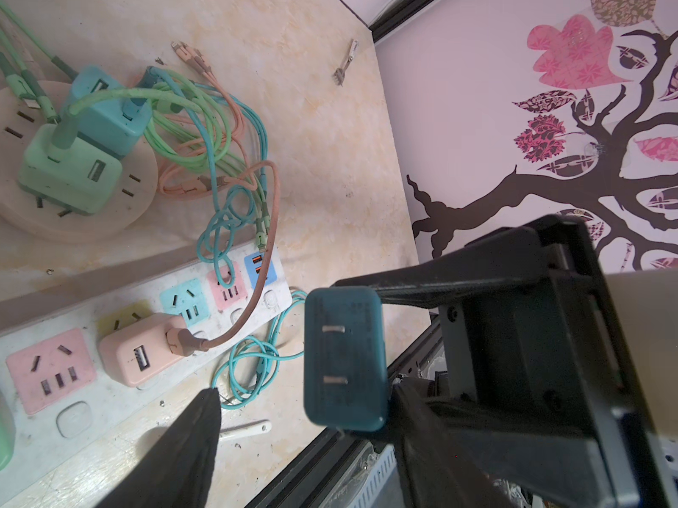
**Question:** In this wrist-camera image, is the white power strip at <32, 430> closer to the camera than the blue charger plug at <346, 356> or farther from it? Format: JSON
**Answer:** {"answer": "farther"}

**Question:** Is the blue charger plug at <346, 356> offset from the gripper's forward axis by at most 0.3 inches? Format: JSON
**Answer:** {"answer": false}

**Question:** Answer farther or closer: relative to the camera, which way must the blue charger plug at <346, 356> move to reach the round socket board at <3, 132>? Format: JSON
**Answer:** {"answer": "farther"}

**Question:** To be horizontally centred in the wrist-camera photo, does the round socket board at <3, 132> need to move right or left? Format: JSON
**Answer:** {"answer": "right"}

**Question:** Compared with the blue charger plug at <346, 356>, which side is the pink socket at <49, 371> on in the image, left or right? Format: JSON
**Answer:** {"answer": "left"}

